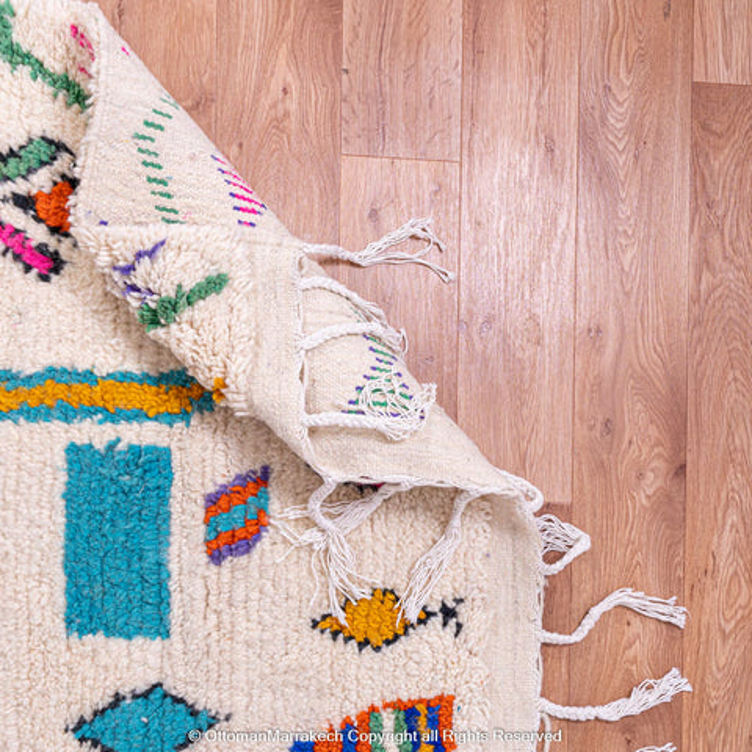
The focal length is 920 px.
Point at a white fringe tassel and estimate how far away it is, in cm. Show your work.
Location: (387, 249)
Endpoints: (303, 251), (442, 248)
Size in pixels = sqrt((442 - 303)**2 + (251 - 248)**2) = 139 px
Real size ~ 11.0 cm
Depth = focal length * real size / size in pixels = 920 * 11.0 / 139 = 72.8 cm
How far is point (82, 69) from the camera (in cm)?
65.3
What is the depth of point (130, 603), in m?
0.666
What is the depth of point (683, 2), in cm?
75.6
